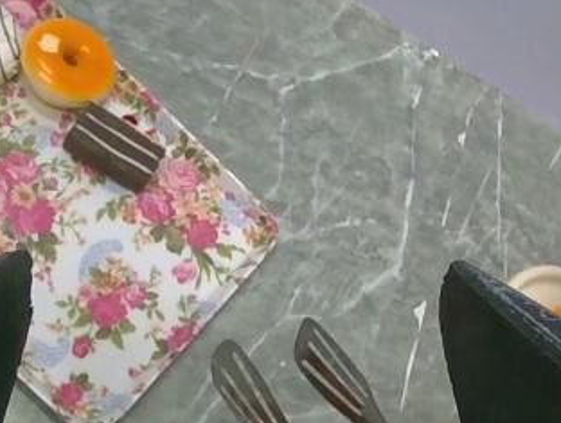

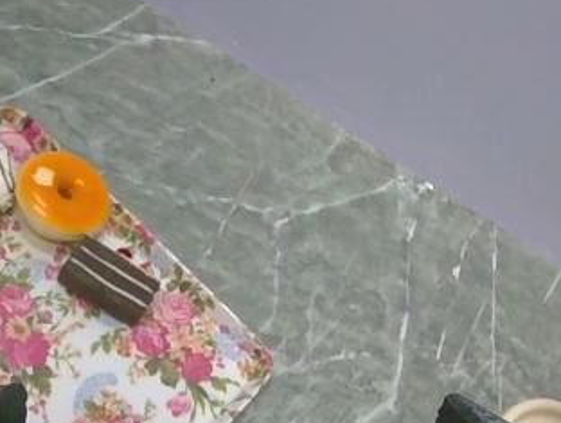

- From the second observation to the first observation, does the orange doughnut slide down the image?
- no
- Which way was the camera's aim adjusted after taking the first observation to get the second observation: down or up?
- up
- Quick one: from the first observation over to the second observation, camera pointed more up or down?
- up
